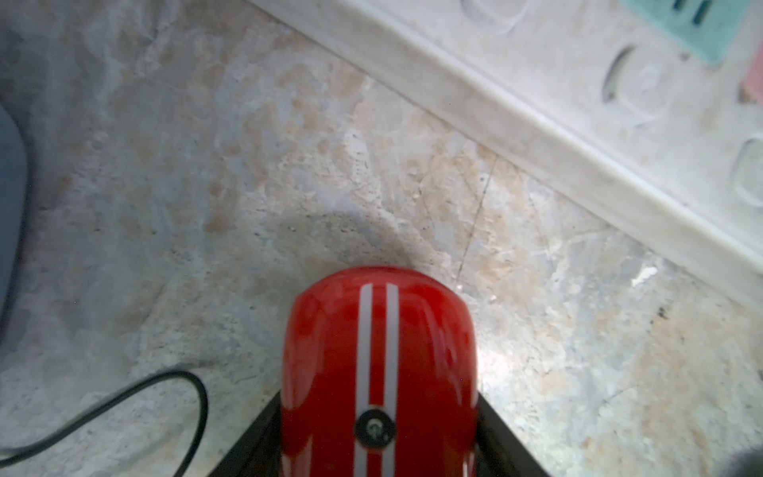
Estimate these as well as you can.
### Gripper needs to face the red electric shaver at <379, 351>. What's the shift across and up/down (centimeters)?
Shift 0.1 cm to the right and 3.7 cm up.

